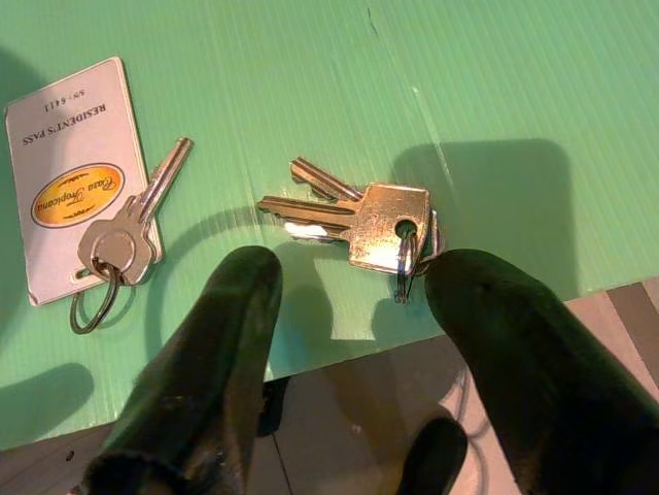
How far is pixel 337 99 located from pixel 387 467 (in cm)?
59.6

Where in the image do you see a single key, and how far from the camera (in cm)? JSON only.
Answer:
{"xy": [132, 219], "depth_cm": 13.9}

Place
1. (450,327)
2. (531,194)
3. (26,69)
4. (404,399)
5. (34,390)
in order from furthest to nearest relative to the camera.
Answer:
(404,399) > (26,69) > (34,390) > (531,194) > (450,327)

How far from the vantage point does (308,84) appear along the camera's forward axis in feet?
0.455

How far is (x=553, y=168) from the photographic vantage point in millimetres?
119

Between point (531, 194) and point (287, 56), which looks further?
point (287, 56)

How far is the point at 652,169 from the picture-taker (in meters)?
0.113

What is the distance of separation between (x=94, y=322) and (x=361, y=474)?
57.9cm

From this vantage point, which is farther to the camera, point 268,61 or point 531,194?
point 268,61

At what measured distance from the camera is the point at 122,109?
0.150m

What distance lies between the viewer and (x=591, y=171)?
0.117 meters

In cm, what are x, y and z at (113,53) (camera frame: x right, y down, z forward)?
(-8.3, -7.3, 15.7)

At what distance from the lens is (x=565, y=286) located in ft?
0.375

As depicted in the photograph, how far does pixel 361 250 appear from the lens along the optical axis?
0.117m

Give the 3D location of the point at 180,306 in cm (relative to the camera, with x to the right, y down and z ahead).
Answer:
(-4.9, 2.1, 13.5)

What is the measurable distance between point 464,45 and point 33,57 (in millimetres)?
166

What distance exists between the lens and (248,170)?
5.44 inches

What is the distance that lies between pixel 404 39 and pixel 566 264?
0.086 m
